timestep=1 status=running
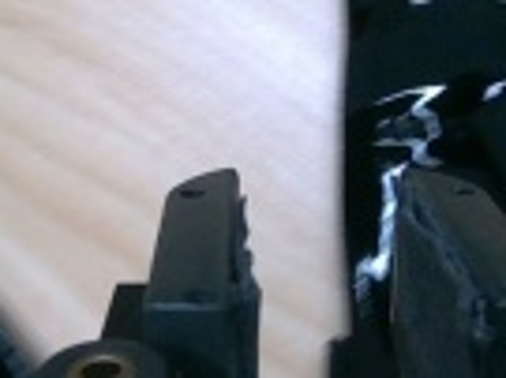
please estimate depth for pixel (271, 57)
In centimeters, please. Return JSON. {"estimate_cm": 24.5}
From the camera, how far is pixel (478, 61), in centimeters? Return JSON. {"estimate_cm": 21.9}
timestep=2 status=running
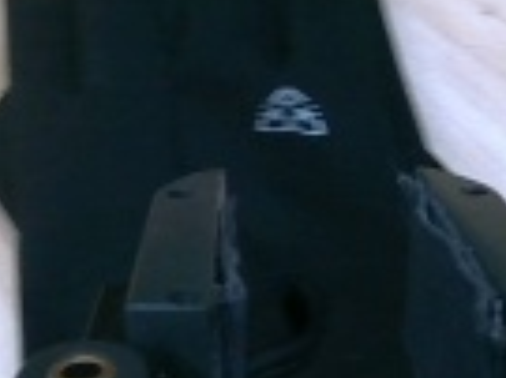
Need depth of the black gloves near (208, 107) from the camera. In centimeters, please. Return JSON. {"estimate_cm": 19.7}
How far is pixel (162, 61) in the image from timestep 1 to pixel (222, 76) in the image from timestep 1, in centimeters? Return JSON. {"estimate_cm": 2.0}
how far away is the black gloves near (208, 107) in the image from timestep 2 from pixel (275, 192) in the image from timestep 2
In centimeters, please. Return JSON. {"estimate_cm": 2.9}
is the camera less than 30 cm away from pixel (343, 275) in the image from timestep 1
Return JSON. {"estimate": true}
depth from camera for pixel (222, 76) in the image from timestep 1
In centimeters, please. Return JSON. {"estimate_cm": 24.4}
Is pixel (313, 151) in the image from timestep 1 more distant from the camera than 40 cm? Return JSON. {"estimate": false}
